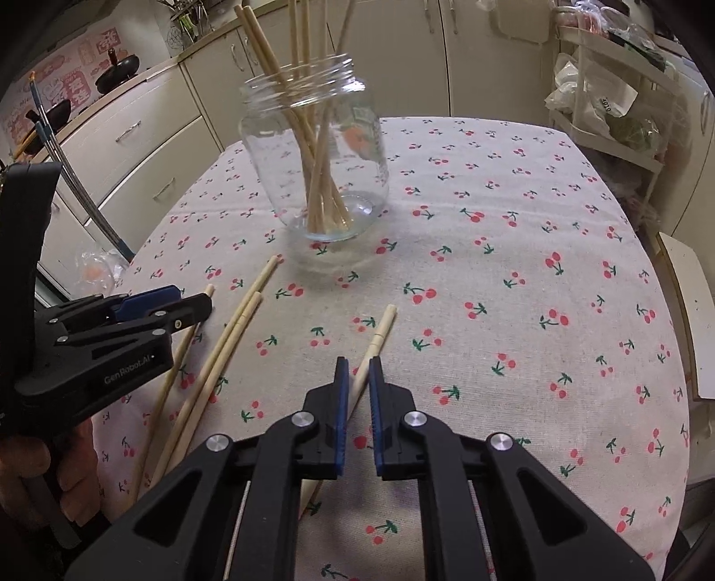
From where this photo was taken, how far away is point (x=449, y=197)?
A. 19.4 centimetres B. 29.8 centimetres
A
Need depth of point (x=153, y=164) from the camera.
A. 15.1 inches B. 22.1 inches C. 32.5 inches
C
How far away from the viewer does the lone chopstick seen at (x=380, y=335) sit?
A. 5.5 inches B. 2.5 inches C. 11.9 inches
A
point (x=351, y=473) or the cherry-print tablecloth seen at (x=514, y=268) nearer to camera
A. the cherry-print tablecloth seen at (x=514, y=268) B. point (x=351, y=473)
B
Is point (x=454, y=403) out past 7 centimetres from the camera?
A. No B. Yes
B
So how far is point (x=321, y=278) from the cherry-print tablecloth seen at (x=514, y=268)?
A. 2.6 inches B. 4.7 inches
B
